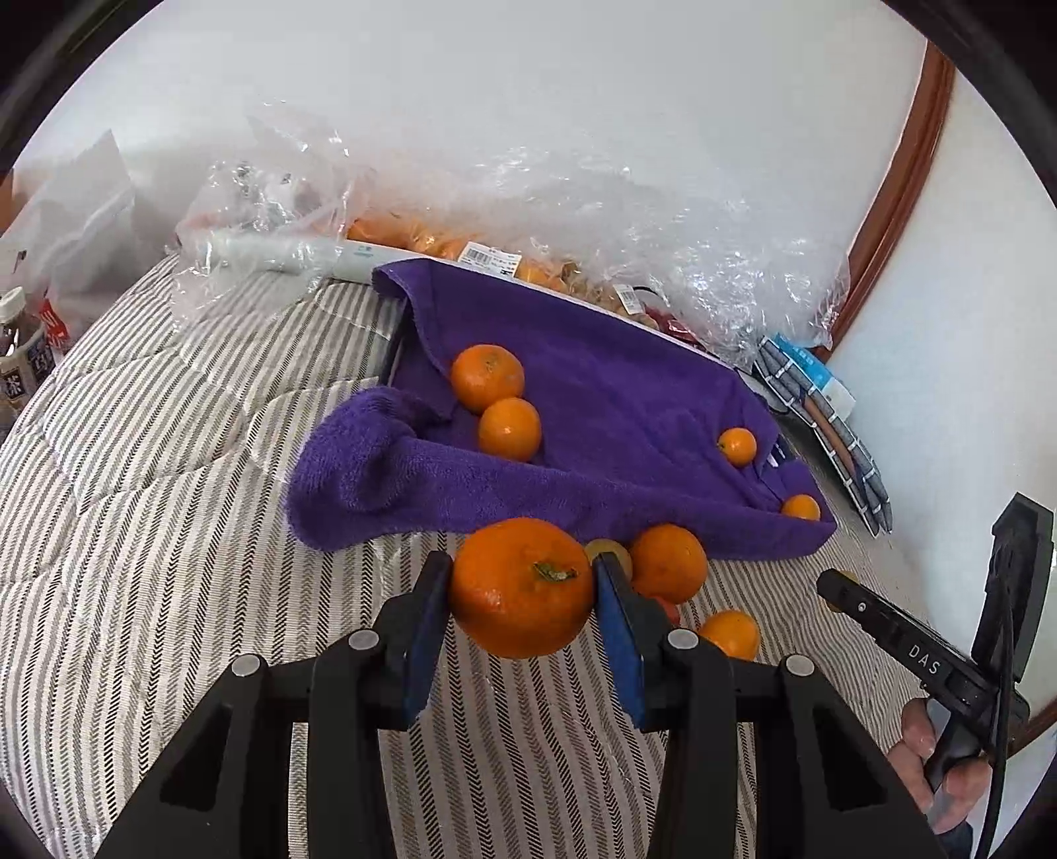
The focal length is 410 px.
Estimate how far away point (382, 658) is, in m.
0.069
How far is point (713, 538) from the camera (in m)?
0.205
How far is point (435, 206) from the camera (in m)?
0.362
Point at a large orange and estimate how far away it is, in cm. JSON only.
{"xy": [732, 630], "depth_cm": 15.5}
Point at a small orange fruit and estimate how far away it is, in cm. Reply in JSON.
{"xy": [486, 374], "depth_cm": 20.7}
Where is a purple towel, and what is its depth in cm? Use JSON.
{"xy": [633, 410], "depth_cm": 28.7}
